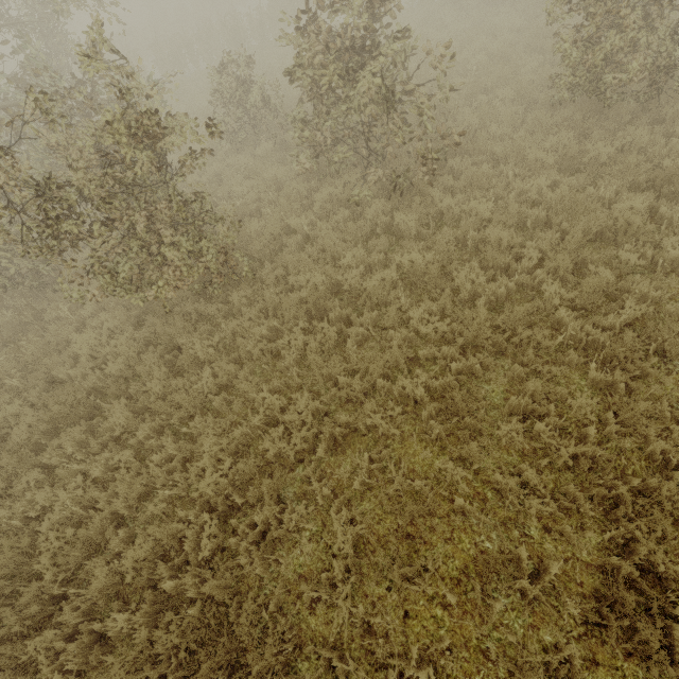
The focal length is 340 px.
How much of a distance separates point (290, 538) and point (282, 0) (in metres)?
27.1

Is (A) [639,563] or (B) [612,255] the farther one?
(B) [612,255]

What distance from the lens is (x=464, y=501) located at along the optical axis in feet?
13.7

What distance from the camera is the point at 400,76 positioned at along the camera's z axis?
766 centimetres

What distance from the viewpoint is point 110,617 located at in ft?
13.4

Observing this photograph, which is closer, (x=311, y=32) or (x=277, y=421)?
(x=277, y=421)

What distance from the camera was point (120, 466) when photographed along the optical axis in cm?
540

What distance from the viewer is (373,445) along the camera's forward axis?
484cm

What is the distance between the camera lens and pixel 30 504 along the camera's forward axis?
529 centimetres

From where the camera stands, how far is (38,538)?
15.4ft

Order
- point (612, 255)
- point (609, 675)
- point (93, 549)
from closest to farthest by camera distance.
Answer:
point (609, 675)
point (93, 549)
point (612, 255)

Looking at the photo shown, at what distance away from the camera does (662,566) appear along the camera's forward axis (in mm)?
3139

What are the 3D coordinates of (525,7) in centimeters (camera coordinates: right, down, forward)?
(669, -1191, 1220)

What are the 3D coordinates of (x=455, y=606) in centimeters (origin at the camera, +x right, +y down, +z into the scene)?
(117, 268, 341)

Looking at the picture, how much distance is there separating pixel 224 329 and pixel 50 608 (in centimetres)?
464

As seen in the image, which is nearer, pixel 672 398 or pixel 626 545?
pixel 626 545

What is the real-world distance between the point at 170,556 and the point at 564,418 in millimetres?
5477

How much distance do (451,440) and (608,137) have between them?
24.5 feet

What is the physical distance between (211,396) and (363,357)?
2.67m

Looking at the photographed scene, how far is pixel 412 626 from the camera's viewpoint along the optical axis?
11.9ft

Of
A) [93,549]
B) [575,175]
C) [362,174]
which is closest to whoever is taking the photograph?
[93,549]

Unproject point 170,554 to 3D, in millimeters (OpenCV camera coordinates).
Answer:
(-2286, 2902, 4586)

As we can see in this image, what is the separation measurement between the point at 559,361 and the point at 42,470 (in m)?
8.63
